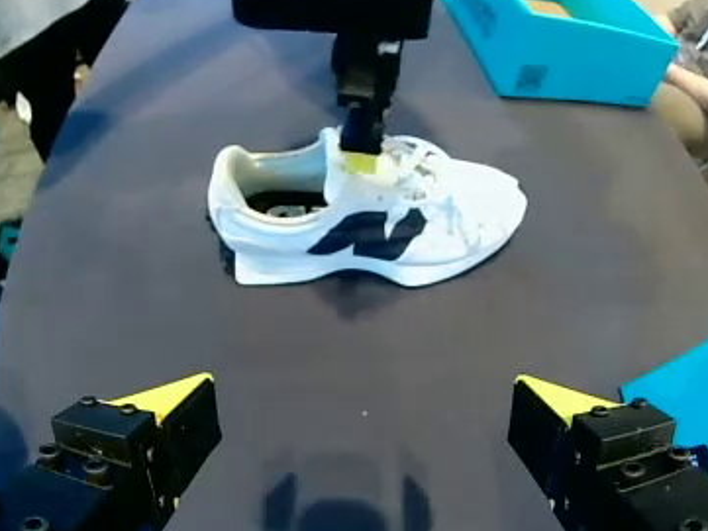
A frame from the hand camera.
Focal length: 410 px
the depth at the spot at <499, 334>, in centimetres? 35.8
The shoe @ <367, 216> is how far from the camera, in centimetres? 32.1
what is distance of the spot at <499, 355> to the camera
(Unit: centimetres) 34.9
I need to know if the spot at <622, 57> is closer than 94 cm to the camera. Yes.
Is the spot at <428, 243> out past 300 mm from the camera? Yes.
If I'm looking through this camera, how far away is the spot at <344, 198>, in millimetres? 303
